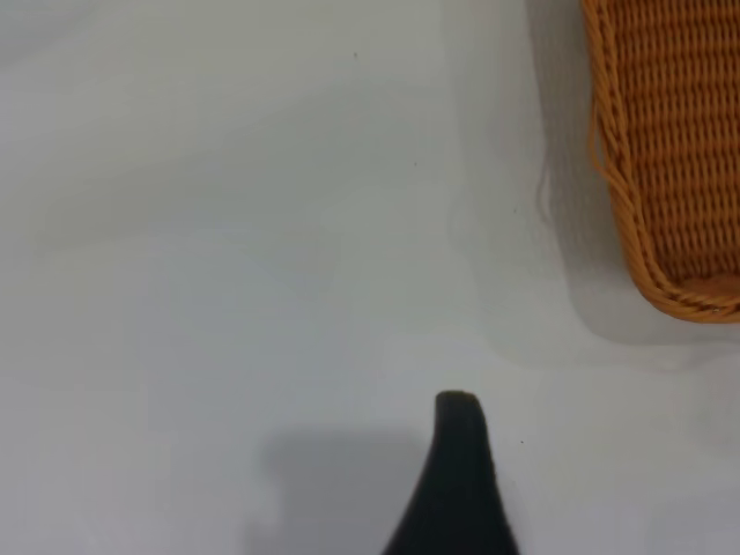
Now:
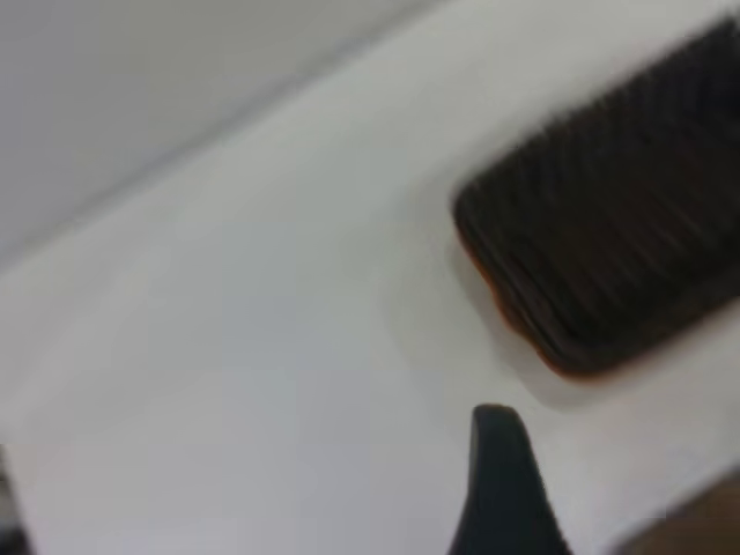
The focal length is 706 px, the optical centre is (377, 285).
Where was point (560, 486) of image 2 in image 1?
[606, 523]
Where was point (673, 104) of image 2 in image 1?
out of view
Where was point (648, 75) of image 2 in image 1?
out of view
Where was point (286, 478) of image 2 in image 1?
[243, 380]
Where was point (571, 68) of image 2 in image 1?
out of view
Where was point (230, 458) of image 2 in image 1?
[175, 326]
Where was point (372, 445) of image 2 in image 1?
[374, 380]
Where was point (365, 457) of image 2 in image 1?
[359, 391]
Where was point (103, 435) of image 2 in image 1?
[8, 230]
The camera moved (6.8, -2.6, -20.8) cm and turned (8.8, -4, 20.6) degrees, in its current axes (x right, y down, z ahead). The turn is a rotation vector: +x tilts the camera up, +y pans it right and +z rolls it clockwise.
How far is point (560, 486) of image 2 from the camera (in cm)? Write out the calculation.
In image 1: (606, 523)
Lens distortion: small
Corrected for the turn = (606, 523) rotated by (-8.8, 4, -20.6) degrees = (773, 542)
Disparity in x = 773 - 560 = 213 px
Pixels from centre = 773 - 377 = 396 px
Depth = (focal length × move right - pixels from centre × move ahead) / disparity = (706 × 6.8 - 396 × (-20.8)) / 213 = (4800.8 - (-8236.8)) / 213 = 13037.6 / 213 = 61.2 cm
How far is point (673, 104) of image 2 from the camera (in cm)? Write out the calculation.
In image 1: out of view, so can't triangulate
Estimated depth ≈ 63.1 cm
